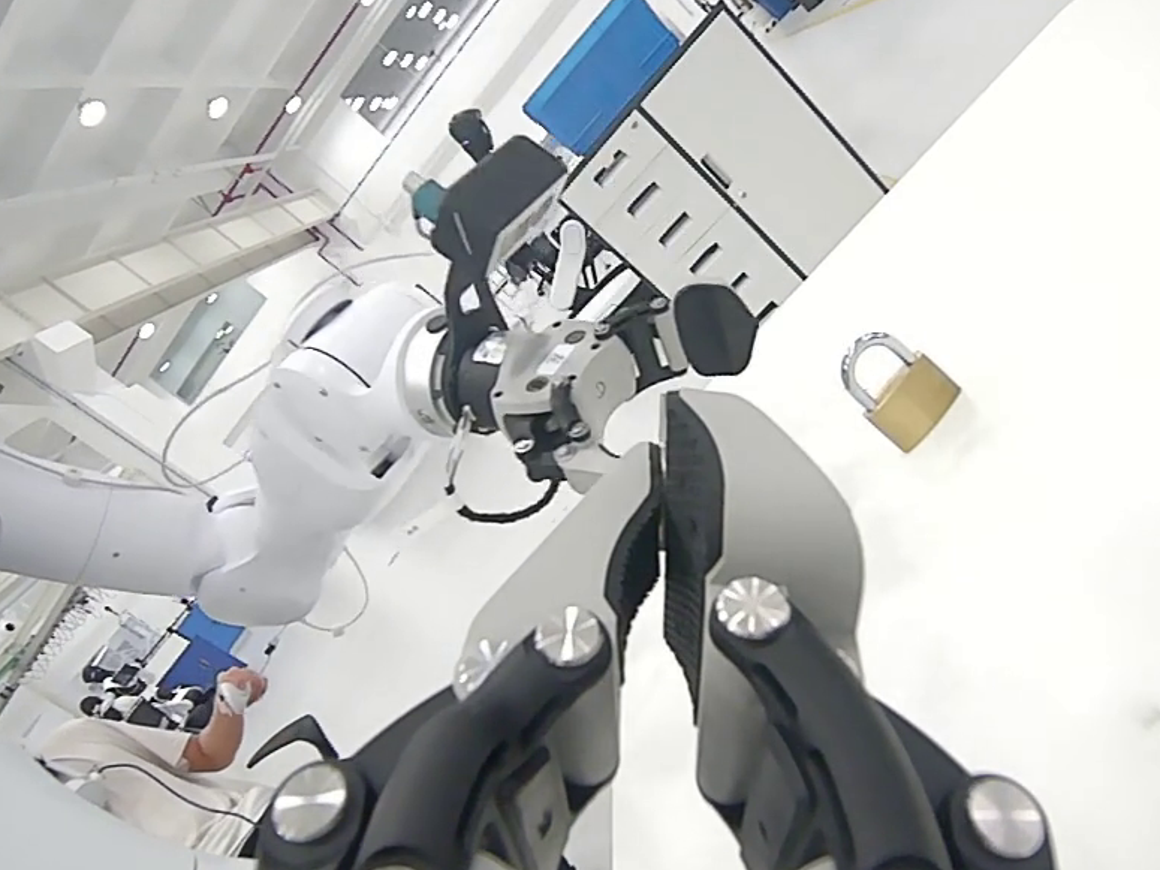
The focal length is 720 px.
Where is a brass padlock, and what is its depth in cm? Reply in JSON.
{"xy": [918, 394], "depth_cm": 36.9}
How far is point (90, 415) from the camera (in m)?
4.935
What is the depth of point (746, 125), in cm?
250.5
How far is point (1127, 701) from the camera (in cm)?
21.5
